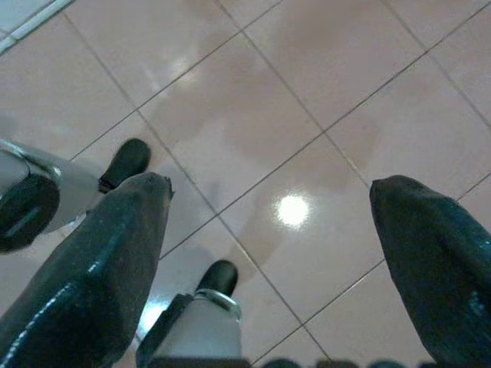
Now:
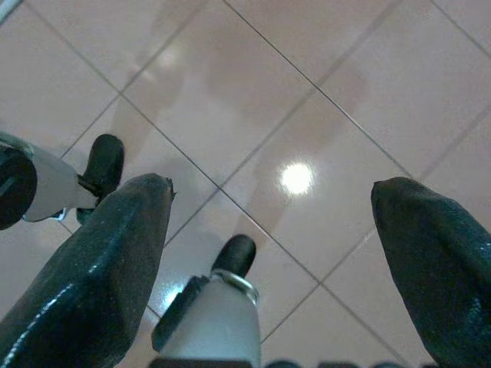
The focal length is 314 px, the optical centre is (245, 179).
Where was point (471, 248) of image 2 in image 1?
on the gripper
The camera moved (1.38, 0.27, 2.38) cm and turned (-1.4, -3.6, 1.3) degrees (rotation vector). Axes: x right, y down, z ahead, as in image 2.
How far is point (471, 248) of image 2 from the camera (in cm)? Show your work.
Match in image 1: it moves with the camera, so can't triangulate
Depth ≈ 6.1 cm
